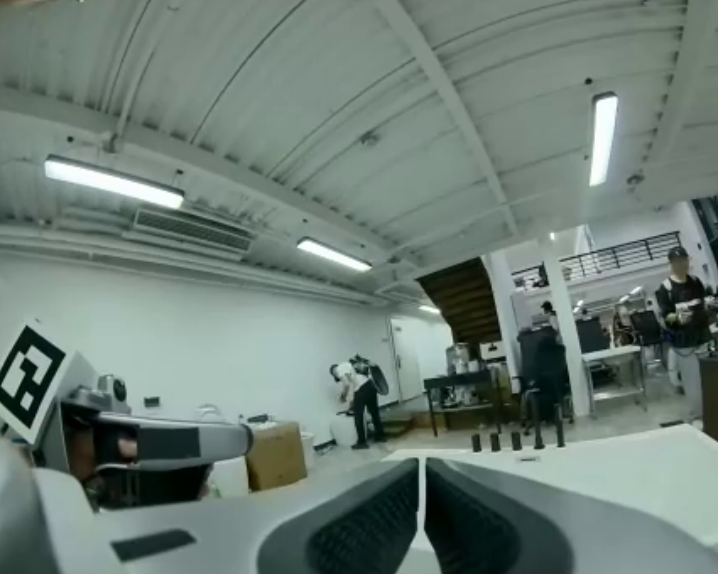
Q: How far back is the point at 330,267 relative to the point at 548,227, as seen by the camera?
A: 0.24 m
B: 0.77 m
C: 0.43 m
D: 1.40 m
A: D
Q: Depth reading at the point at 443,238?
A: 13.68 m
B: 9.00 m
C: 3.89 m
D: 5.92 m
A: C
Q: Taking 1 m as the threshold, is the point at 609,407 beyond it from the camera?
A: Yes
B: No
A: A
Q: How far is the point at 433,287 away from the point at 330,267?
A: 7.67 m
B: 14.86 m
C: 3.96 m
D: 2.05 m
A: D
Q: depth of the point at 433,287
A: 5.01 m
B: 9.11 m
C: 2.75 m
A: A
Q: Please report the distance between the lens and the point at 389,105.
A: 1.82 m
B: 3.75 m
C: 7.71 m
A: A
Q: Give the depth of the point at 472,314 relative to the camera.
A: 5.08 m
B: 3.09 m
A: A
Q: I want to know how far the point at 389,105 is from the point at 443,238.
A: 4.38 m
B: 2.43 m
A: B
